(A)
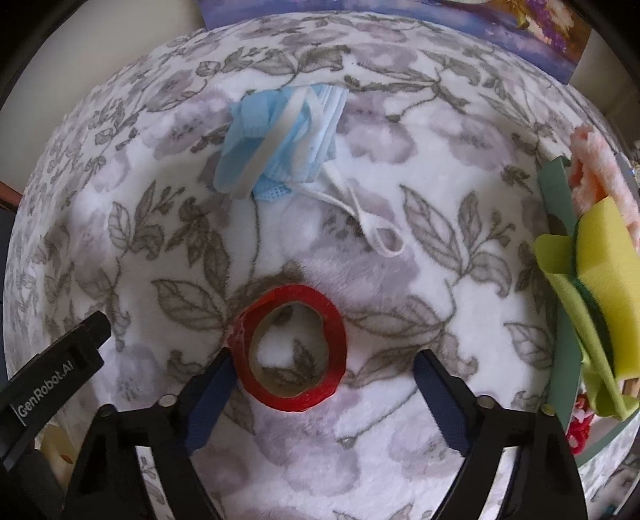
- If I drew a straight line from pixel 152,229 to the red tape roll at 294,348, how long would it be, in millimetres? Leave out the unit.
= 122
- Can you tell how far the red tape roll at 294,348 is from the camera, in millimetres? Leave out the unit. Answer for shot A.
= 118
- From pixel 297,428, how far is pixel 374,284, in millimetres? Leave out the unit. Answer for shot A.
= 85
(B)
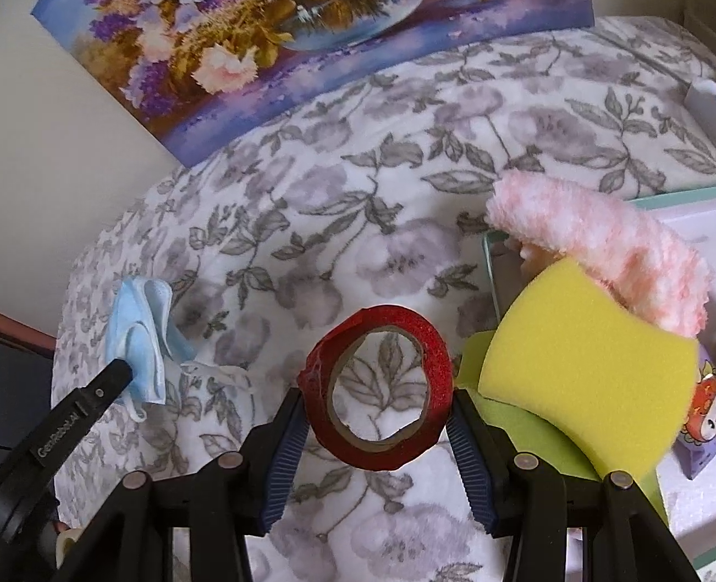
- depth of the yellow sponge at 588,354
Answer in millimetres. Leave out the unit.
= 115
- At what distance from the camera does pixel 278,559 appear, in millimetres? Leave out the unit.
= 197
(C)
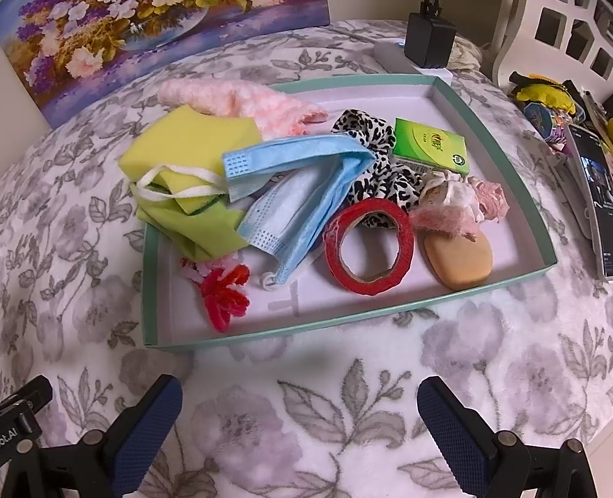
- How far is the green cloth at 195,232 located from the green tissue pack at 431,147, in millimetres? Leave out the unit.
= 185
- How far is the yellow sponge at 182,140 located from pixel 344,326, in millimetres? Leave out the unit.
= 167
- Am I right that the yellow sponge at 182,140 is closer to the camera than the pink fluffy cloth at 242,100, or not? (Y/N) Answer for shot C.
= Y
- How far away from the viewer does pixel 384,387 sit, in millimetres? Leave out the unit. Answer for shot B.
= 214
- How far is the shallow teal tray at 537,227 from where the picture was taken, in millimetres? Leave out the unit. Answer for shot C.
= 169
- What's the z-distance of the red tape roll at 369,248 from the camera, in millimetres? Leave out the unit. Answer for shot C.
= 194
